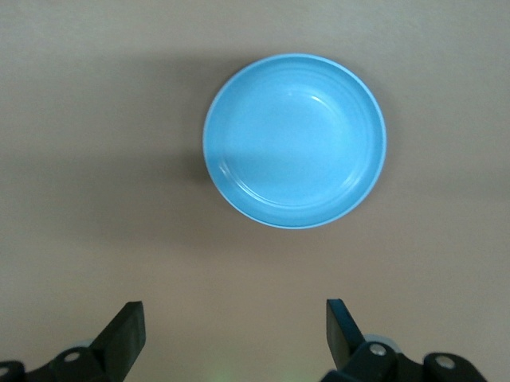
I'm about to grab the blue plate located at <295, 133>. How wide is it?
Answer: 19.6 centimeters
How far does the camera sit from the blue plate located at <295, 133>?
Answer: 34.9 centimeters
